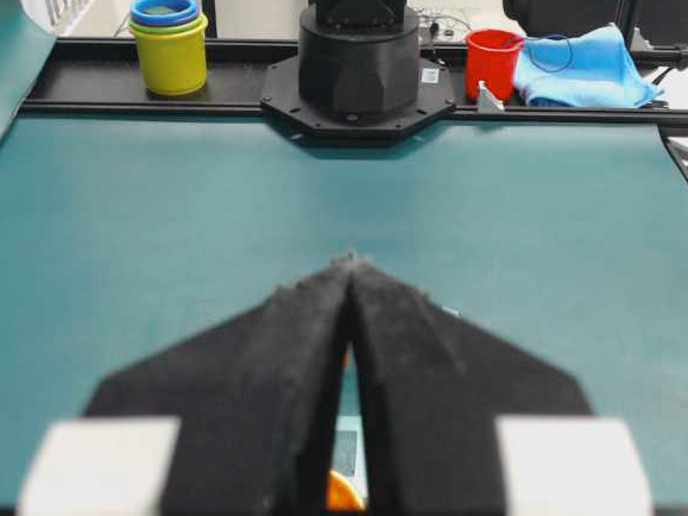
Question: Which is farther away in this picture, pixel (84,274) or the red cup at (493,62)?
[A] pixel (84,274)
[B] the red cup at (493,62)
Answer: B

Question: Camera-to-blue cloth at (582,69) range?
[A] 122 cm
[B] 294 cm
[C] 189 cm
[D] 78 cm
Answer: D

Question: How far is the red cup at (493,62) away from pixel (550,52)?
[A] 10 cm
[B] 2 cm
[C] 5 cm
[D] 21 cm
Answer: A

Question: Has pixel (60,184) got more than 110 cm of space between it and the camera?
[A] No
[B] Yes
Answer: A

